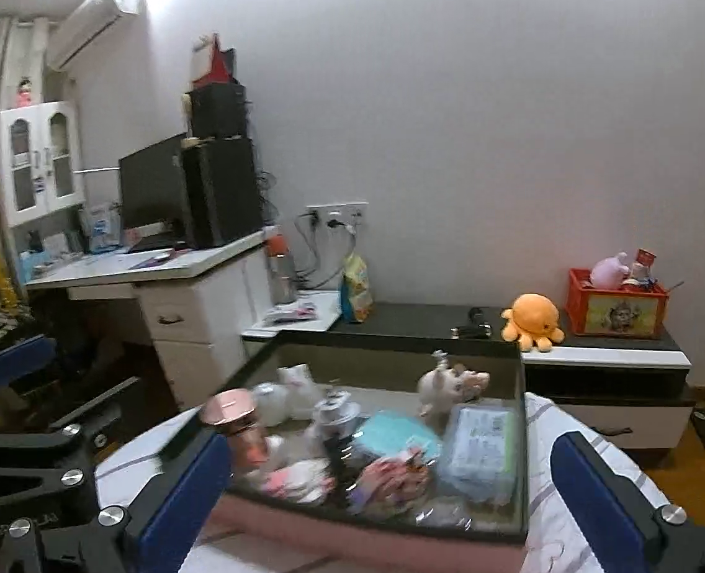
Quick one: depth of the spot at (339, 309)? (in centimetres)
134.2
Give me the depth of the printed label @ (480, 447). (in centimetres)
25.9
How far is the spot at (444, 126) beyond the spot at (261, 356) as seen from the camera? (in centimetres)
77.0
